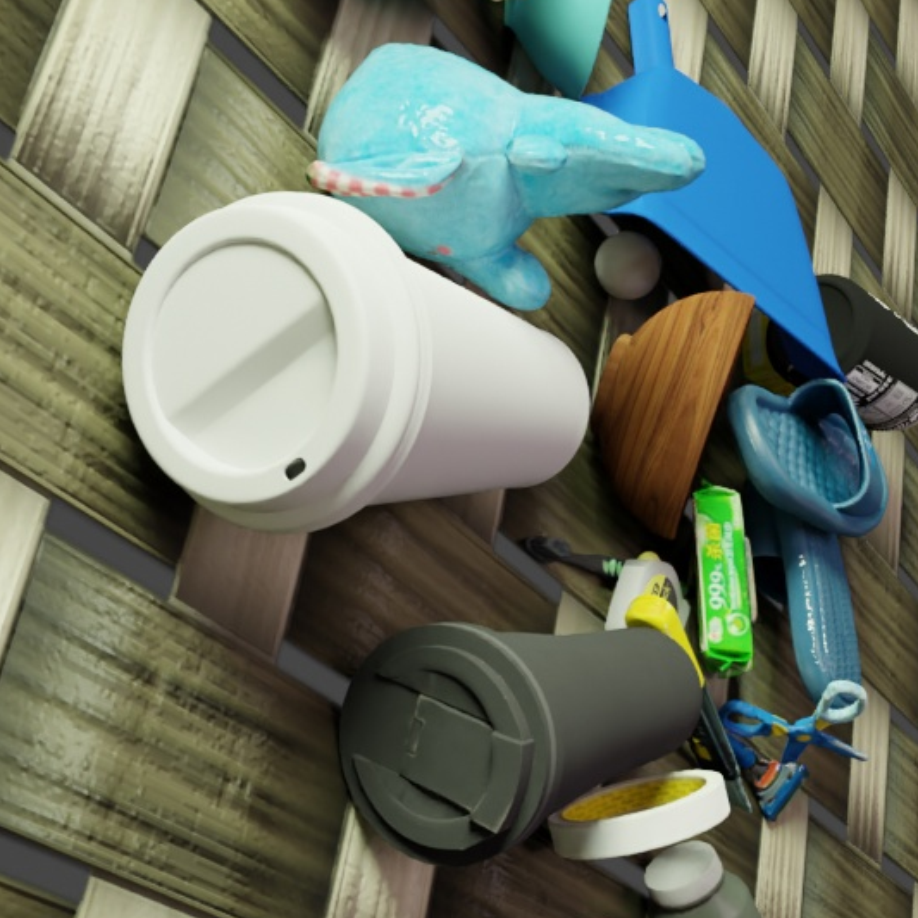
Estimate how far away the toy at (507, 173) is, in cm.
74.3
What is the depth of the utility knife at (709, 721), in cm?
93.2
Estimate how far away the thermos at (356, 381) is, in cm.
69.0
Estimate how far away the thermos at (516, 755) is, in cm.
76.8
